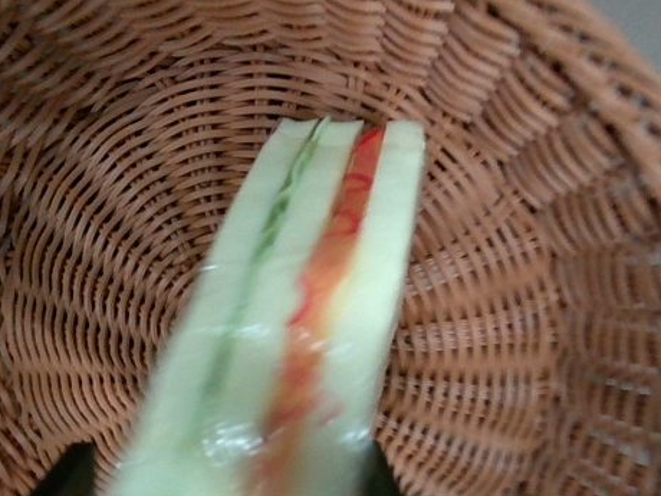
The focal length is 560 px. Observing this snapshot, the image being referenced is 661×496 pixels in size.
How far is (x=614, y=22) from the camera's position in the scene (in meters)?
0.194

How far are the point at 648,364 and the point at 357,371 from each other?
97mm

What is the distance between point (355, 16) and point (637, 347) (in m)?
0.138

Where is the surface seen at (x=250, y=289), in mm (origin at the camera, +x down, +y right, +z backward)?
(11, -22, -152)

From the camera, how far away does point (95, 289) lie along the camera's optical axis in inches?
8.91

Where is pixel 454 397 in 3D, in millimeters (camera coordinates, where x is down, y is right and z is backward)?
(58, 48, -219)

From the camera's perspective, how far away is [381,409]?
0.224 meters

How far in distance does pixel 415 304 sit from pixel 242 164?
86mm

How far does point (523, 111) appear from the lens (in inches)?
7.03

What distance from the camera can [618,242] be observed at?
0.584 ft

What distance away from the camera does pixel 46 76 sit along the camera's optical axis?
0.630ft

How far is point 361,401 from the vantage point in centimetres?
14.3

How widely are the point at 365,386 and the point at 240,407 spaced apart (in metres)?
0.032

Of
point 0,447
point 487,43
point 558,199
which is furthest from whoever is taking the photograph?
point 0,447

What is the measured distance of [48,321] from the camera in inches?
8.83

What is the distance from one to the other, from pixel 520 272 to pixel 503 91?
0.220 ft

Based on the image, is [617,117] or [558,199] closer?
[617,117]

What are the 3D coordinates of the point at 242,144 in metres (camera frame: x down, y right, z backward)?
(-0.040, -0.034, -0.214)

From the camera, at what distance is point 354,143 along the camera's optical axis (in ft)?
0.590

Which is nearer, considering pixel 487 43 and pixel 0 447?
pixel 487 43

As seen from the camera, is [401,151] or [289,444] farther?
[401,151]

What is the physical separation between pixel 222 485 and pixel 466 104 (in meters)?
0.139

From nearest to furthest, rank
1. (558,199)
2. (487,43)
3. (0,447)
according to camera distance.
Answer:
(487,43) → (558,199) → (0,447)
